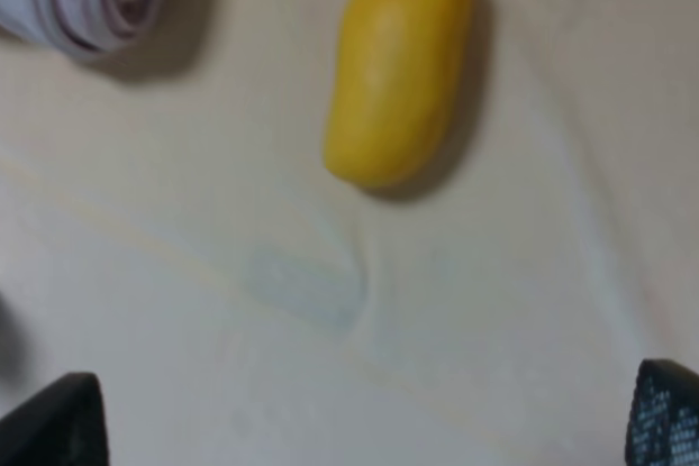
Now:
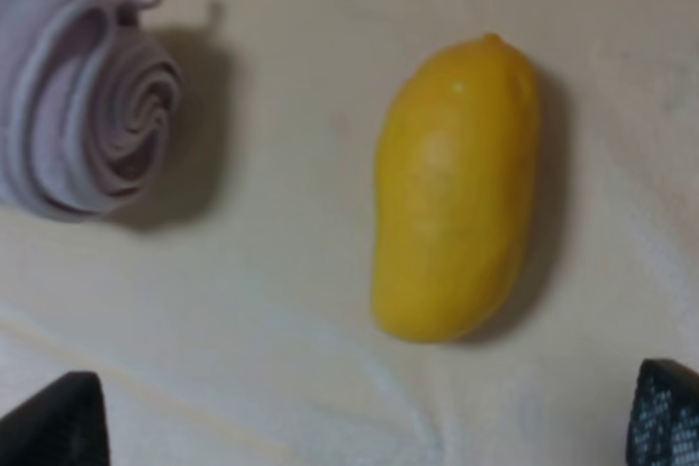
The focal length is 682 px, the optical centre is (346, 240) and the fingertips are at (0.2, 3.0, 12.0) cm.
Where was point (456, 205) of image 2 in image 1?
[400, 60]
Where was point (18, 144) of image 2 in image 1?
out of view
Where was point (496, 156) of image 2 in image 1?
[435, 26]
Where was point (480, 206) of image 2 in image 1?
[419, 63]
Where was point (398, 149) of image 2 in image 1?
[359, 14]
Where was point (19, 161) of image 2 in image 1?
out of view
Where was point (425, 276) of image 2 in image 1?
[370, 119]
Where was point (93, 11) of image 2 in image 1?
out of view
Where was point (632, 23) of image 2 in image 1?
out of view
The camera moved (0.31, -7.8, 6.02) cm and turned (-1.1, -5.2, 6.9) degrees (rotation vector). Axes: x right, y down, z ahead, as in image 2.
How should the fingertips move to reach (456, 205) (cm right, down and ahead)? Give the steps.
In image 1: (400, 60)
Lens distortion: small
Corrected for the turn = (400, 60) rotated by (1.1, 5.2, -6.9) degrees = (440, 35)
Disparity in y = 35 - 205 = -170 px
Pixels from centre = 35 - 240 = -205 px
Depth = (focal length * move down - pixels from centre * move ahead) / disparity = (682 * (-7.8) - (-205) * 6.02) / (-170) = (-5319.6 - (-1234.1)) / (-170) = -4085.5 / (-170) = 24.0 cm
Right of the camera = (x - centre x) * depth / focal length = (456 - 346) * 24.0 / 682 = 3.9 cm
Down from the camera = (y - centre y) * depth / focal length = (205 - 240) * 24.0 / 682 = -1.2 cm
Offset = (right, down, depth) - fingertips = (3.9, -1.2, 24.0) - (0.2, 3.0, 12.0) = (3.7, -4.2, 12.0) cm
Between the fingers? no
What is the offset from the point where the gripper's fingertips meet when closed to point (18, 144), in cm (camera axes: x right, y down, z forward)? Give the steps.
In image 1: out of view, so can't triangulate
Estimated depth ~ 25.6 cm
Right of the camera ~ -12.1 cm
Down from the camera ~ -3.6 cm
Offset = (right, down, depth) - fingertips = (-12.1, -3.6, 25.6) - (0.2, 3.0, 12.0) = (-12.3, -6.6, 13.6) cm
Between the fingers? no
